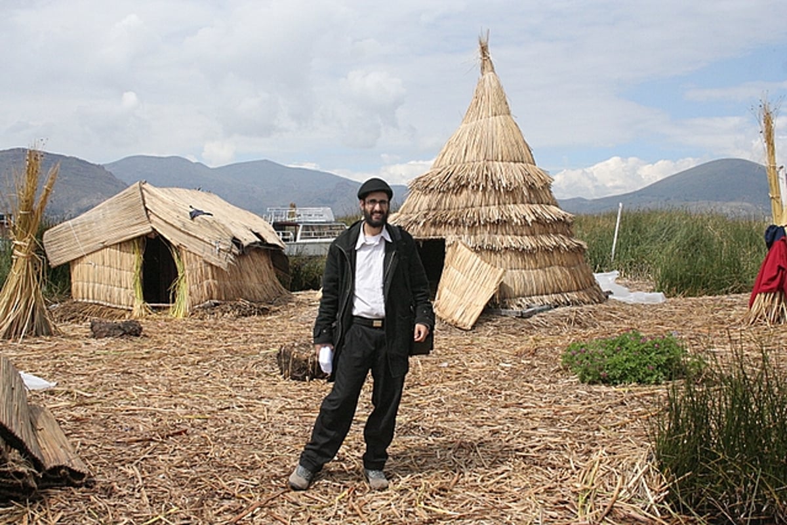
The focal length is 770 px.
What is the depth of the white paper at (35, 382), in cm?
595.3
